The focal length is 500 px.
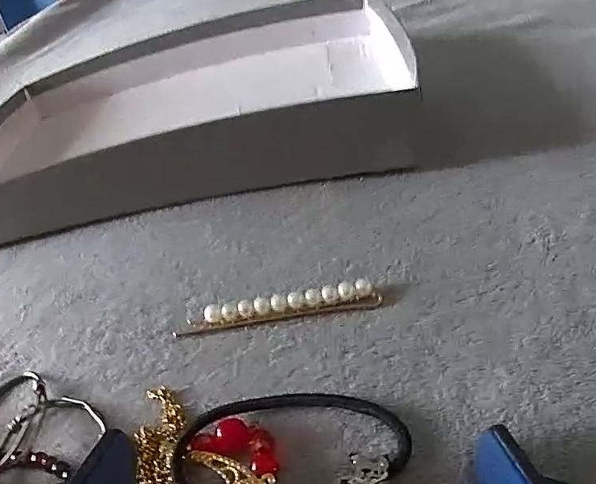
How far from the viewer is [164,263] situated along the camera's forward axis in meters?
0.194

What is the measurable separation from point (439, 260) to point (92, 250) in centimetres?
15.0

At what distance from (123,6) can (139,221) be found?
656 millimetres

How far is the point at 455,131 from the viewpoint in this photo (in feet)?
0.743

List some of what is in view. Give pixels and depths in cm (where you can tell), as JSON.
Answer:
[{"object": "grey blanket", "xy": [548, 303], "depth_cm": 14.1}, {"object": "pearl hair clip", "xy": [287, 307], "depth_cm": 16.0}, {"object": "black cord bracelet", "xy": [307, 460]}, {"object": "shallow grey box", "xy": [178, 158], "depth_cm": 20.2}]

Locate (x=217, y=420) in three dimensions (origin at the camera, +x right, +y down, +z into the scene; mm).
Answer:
(-23, 50, 132)

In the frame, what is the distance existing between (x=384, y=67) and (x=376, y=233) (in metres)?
0.148

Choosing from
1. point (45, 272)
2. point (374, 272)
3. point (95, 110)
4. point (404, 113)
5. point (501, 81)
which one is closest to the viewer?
point (374, 272)

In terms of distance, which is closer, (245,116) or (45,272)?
(245,116)

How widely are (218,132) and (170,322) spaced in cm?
7.8

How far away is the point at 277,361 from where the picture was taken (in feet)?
0.484

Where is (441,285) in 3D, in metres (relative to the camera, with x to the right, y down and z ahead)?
(0.047, 0.014, 0.157)

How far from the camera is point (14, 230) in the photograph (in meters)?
0.227

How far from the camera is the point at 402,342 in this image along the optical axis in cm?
14.3

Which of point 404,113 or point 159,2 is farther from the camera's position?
point 159,2

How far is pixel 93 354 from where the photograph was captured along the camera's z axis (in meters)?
0.165

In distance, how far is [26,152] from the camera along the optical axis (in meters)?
0.332

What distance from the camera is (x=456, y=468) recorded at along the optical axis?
0.360 feet
